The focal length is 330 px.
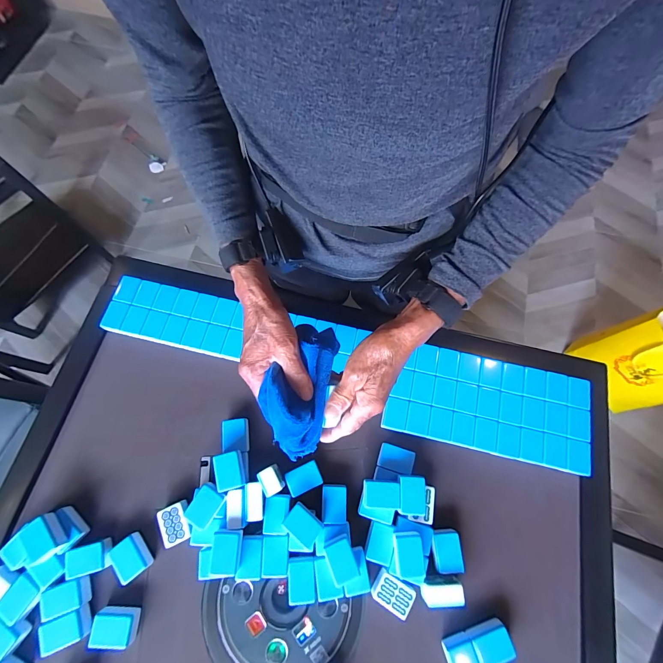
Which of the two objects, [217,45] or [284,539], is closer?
[217,45]

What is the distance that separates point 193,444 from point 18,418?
63.8 cm

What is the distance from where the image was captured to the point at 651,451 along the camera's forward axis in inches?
56.72

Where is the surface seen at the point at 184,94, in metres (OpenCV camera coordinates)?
(-0.149, -0.241, 0.336)

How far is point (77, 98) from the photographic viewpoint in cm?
203.0

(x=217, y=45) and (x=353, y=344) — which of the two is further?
(x=353, y=344)

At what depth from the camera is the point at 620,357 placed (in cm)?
121.5

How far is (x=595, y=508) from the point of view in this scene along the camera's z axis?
537 mm

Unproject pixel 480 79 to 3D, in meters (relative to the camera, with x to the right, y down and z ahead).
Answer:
(0.085, -0.144, 0.190)

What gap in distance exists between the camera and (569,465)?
533mm

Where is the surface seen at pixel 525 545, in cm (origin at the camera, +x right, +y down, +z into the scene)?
(30.8, 33.8, 52.5)

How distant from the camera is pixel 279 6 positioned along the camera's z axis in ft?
0.560

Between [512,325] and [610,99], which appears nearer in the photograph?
[610,99]

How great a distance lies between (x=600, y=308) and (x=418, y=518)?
1648 mm

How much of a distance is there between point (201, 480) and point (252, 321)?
0.328m

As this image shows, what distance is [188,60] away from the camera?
0.307 meters

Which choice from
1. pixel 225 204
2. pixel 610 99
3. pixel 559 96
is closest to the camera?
pixel 610 99

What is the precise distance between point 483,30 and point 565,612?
0.717 m

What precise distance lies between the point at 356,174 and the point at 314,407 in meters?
0.242

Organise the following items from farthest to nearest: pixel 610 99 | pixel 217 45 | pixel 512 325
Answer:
pixel 512 325, pixel 610 99, pixel 217 45

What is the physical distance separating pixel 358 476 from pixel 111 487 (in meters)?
0.403

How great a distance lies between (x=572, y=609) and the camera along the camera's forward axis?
49.8 cm

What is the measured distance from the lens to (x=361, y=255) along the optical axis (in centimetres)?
39.6
